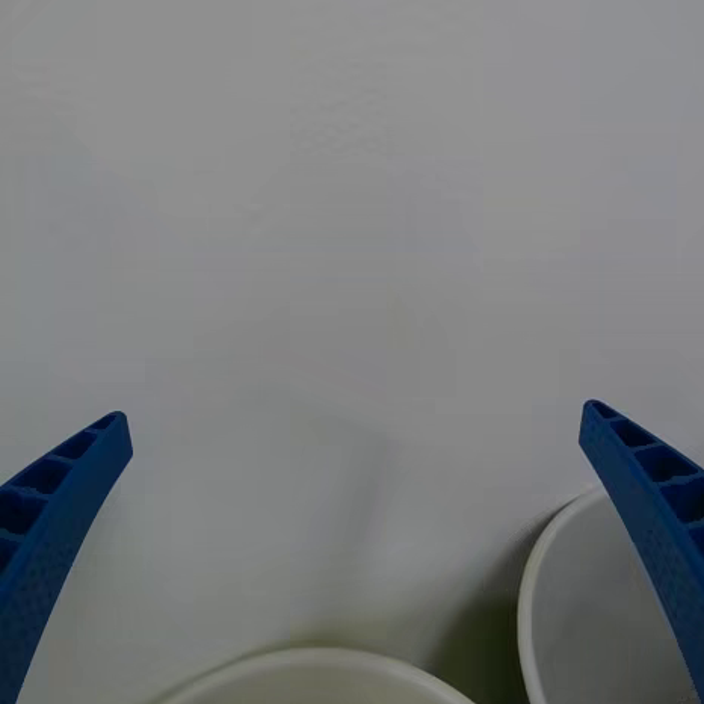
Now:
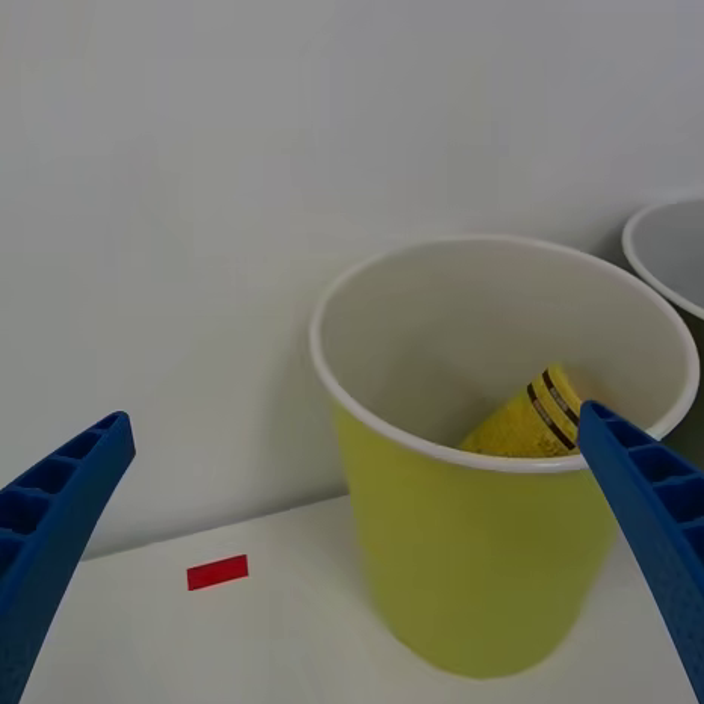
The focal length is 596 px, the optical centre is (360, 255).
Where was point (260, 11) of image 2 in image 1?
out of view
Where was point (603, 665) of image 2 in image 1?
out of view
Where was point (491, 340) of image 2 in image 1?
out of view
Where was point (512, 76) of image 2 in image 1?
[319, 430]
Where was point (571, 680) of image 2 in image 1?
out of view
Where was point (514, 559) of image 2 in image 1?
out of view
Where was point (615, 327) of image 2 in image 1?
out of view
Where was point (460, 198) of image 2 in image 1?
[255, 607]
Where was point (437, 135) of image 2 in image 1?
[196, 544]
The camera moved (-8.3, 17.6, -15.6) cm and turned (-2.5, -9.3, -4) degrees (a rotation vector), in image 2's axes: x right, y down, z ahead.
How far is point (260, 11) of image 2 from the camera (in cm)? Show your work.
Same point in image 1: out of view, so can't triangulate
Depth by eye ~ 33.3 cm
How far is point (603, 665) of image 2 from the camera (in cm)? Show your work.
Same point in image 1: out of view, so can't triangulate
Depth by eye ~ 38.6 cm
